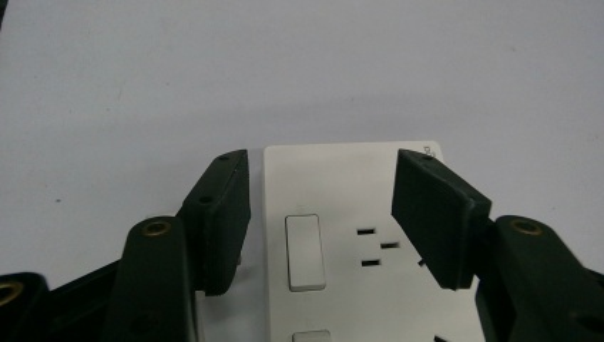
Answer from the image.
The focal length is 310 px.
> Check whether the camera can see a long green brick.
No.
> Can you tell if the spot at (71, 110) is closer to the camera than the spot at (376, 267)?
No.
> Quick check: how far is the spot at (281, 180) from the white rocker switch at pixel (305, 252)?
0.033 m.
